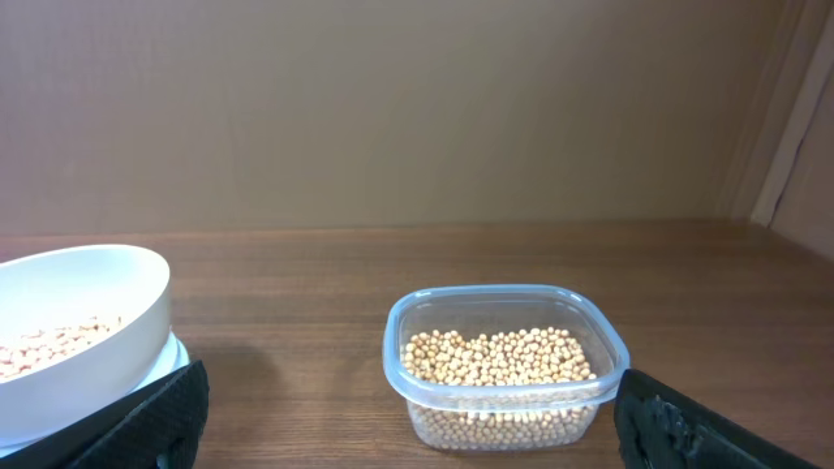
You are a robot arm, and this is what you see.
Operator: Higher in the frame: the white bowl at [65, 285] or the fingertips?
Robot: the white bowl at [65, 285]
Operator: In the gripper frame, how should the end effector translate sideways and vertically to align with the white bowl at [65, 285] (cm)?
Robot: 29.1 to the left, 11.3 down
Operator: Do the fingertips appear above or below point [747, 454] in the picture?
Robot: above
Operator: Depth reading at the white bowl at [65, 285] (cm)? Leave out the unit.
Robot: 34.9
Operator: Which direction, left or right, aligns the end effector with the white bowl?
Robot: left
